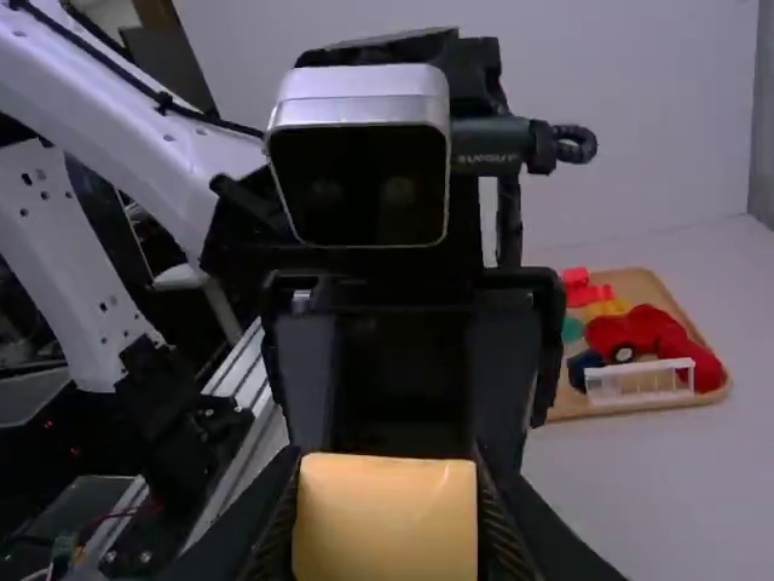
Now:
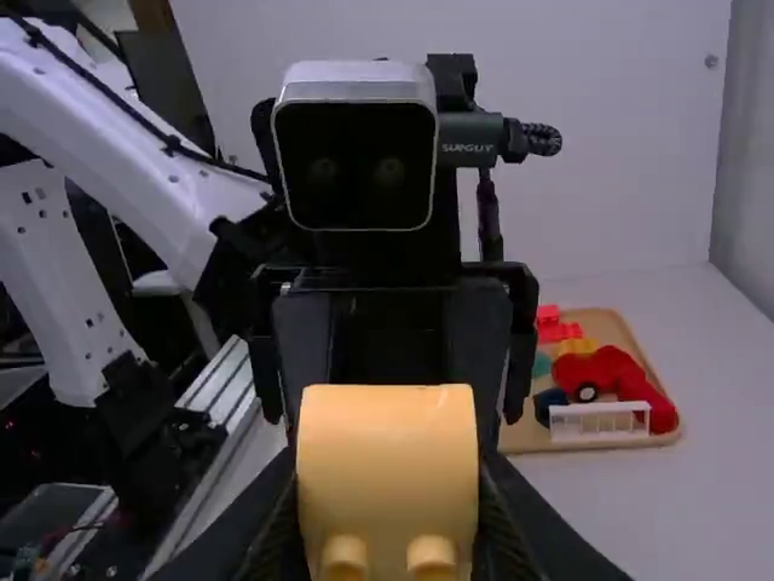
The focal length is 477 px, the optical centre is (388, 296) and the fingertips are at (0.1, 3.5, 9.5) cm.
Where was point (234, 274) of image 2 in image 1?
[237, 234]
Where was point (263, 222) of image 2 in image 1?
[265, 181]
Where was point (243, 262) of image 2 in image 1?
[246, 218]
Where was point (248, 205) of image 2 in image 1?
[250, 162]
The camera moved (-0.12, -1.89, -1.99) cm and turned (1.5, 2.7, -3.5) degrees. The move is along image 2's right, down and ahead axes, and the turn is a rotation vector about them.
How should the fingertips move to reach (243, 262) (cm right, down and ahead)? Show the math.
Same point in image 1: (246, 218)
Lens distortion: small
Corrected for the turn = (246, 218) rotated by (-1.5, -2.7, 3.5) degrees = (227, 220)
Disparity in y = 220 - 262 = -42 px
Pixels from centre = 220 - 296 = -76 px
Depth = (focal length * move down - pixels from centre * move ahead) / disparity = (477 * (-1.89) - (-76) * (-1.99)) / (-42) = (-901.53 - 151.24) / (-42) = -1052.77 / (-42) = 25.1 cm
Right of the camera = (x - centre x) * depth / focal length = (243 - 388) * 25.1 / 477 = -7.6 cm
Down from the camera = (y - centre y) * depth / focal length = (262 - 296) * 25.1 / 477 = -1.8 cm
Offset = (right, down, depth) - fingertips = (-7.6, -1.8, 25.1) - (0.1, 3.5, 9.5) = (-7.7, -5.3, 15.6) cm
Between the fingers? no
